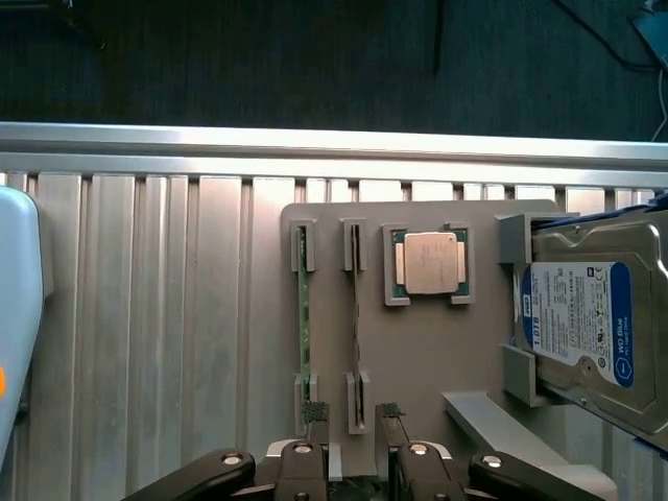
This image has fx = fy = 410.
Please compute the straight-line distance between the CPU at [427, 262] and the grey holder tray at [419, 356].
Straight line: 7.0 centimeters.

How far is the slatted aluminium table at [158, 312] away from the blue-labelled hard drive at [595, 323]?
Looks like 28.0 centimeters.

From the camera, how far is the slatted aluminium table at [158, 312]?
30.2 centimeters or so.

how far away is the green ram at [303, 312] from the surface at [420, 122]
It comes to 104.1 centimeters.

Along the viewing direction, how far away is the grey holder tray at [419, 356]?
Depth: 30.0 centimeters.

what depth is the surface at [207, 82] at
I'd estimate 115.9 centimeters.

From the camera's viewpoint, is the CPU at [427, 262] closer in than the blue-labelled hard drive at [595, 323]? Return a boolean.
false

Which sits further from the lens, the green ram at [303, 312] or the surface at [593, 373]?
The green ram at [303, 312] is more distant.

